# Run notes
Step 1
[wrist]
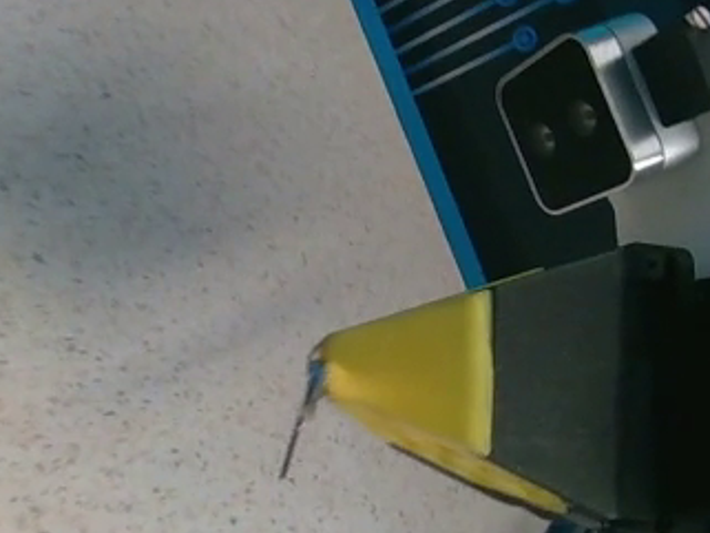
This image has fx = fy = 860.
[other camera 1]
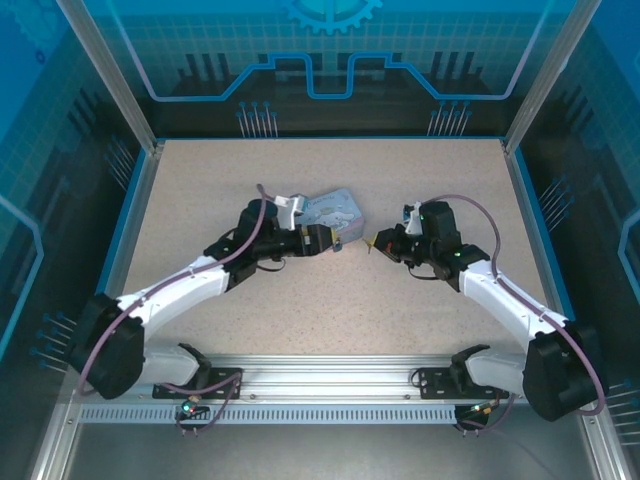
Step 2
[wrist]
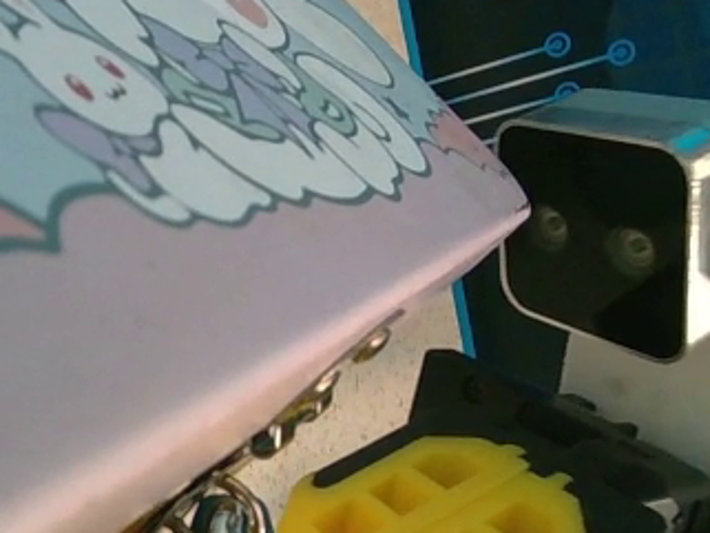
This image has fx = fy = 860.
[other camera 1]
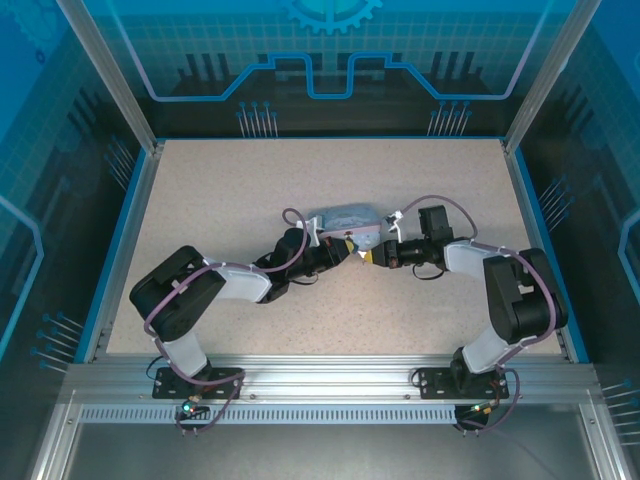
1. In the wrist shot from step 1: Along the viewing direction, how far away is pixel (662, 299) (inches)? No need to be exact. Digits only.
8
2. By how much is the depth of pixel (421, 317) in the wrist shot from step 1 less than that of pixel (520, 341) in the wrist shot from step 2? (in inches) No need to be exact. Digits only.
18
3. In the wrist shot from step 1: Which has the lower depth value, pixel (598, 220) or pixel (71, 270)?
pixel (71, 270)
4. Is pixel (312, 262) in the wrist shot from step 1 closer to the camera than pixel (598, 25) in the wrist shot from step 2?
yep
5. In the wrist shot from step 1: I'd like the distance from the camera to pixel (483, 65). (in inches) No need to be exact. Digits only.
28
